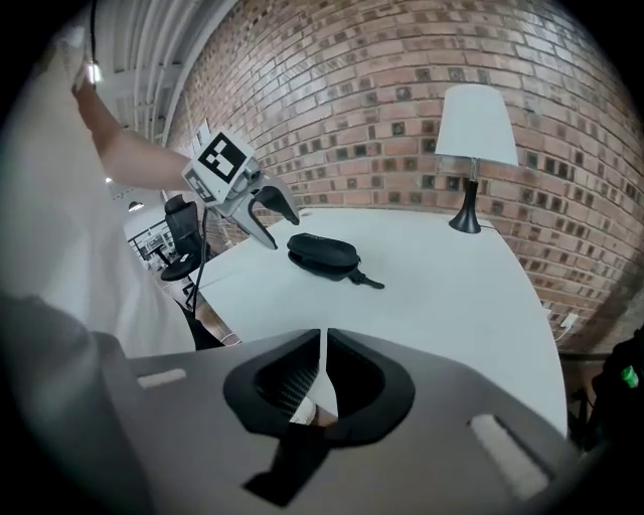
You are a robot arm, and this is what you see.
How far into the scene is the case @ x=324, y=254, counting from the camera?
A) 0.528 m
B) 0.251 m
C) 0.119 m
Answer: B) 0.251 m
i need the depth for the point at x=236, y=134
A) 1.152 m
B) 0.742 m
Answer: B) 0.742 m
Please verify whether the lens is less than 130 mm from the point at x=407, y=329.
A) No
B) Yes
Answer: A) No
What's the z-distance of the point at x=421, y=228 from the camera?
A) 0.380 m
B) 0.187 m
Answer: A) 0.380 m
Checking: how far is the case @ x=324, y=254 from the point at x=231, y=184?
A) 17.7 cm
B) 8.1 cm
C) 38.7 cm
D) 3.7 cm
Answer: A) 17.7 cm
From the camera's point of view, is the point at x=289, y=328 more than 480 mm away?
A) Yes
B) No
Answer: B) No
